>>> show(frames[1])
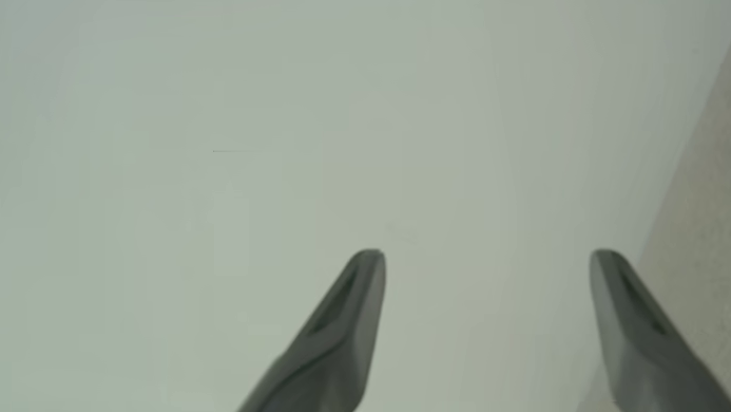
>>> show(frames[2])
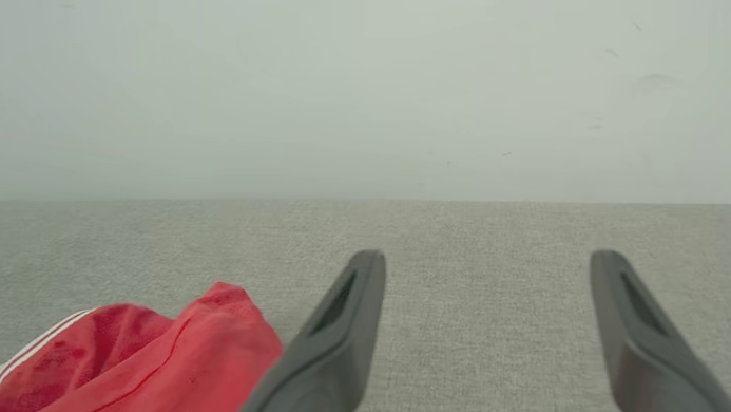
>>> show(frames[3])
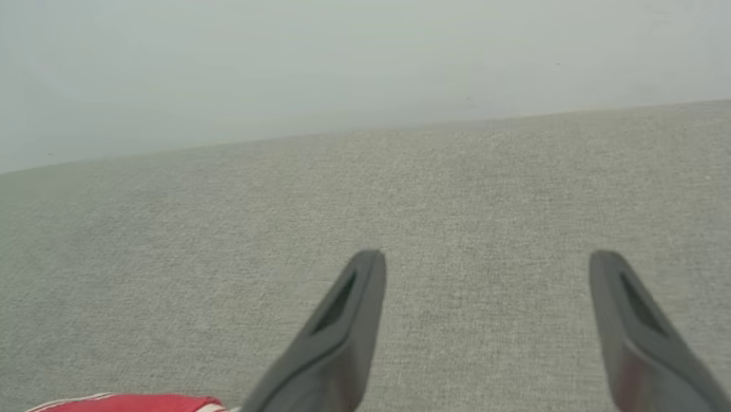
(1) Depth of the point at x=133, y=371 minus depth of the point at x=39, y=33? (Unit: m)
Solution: Just about -0.434 meters.
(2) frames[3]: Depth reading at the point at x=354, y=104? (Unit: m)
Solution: That's 0.655 meters.
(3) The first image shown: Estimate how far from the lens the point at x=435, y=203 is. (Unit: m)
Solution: The camera is 0.683 meters from the point at x=435, y=203.
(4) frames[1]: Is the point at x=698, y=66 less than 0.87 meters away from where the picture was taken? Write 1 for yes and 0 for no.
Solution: 1
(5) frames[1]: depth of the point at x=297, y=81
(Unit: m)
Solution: The point at x=297, y=81 sits about 0.649 meters away.
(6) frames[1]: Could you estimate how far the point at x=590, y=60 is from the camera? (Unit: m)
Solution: It's 0.526 meters away.
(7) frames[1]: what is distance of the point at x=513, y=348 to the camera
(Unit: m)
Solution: It's about 0.789 meters away.
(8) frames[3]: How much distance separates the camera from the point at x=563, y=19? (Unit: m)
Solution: Somewhere near 0.516 meters.
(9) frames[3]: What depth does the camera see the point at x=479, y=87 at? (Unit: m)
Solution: About 0.589 meters from the camera.
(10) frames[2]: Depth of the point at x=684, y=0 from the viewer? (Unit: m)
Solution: The camera is 0.463 meters from the point at x=684, y=0.
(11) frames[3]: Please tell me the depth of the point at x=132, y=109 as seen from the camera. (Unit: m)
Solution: 0.768 meters from the camera.
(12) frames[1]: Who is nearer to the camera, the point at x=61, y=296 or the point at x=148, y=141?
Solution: I'd say the point at x=148, y=141.
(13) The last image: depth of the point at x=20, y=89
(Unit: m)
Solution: It's about 0.805 meters away.
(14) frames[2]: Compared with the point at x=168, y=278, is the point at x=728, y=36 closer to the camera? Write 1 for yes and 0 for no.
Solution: 0
